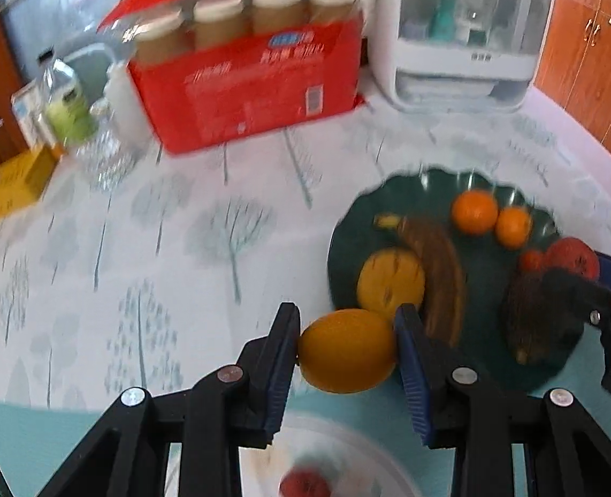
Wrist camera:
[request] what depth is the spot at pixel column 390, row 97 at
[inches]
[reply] That's 16.7 inches.
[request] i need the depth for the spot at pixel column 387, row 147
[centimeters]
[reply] Approximately 38.9 centimeters.
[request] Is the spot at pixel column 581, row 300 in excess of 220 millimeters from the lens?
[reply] No.
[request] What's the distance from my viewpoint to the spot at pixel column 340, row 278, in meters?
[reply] It's about 0.262 meters away.
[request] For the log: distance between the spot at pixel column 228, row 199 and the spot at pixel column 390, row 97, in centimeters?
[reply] About 26.8 centimeters, straight-line.
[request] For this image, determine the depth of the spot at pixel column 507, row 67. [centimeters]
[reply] Roughly 34.6 centimeters from the viewpoint.
